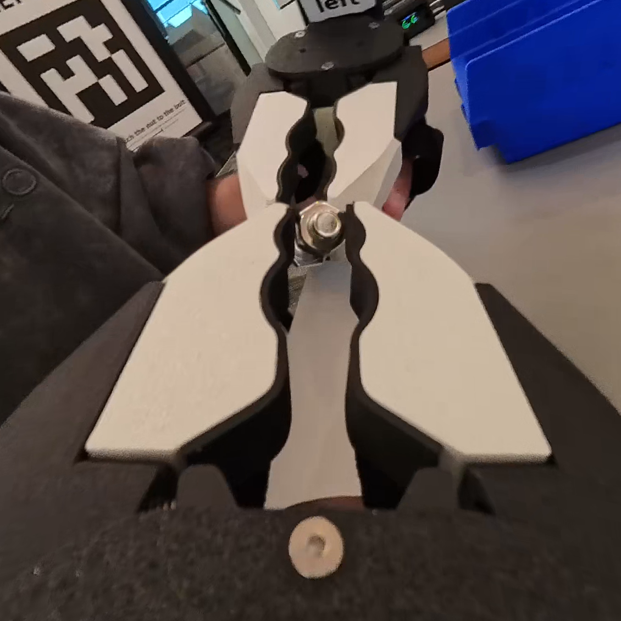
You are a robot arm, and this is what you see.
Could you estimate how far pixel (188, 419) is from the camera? 0.071 m
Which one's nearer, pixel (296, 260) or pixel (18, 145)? pixel (296, 260)
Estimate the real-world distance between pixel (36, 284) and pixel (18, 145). 0.132 m
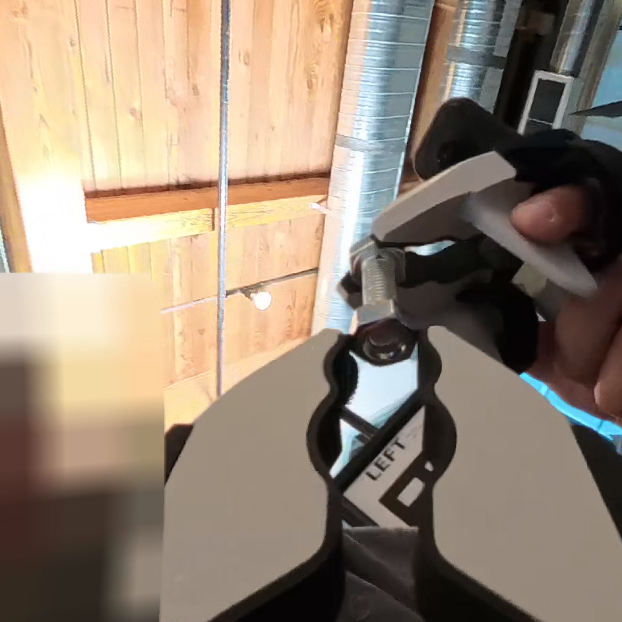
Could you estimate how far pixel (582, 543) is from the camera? 0.064 m
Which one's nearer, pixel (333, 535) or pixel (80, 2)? pixel (333, 535)
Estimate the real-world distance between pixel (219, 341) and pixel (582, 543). 3.183 m
